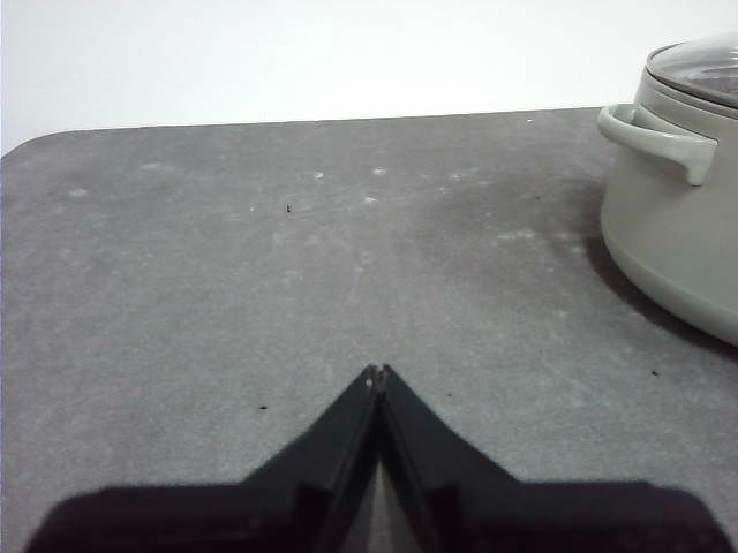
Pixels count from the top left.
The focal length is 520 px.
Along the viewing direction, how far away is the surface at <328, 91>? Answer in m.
around 0.713 meters

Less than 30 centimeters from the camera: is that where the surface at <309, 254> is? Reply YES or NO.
NO

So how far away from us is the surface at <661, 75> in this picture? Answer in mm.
around 306 millimeters

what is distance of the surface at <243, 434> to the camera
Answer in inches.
around 10.5 inches

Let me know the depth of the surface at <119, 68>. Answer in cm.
around 67.3 centimeters

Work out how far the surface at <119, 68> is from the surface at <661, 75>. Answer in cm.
around 63.4 centimeters

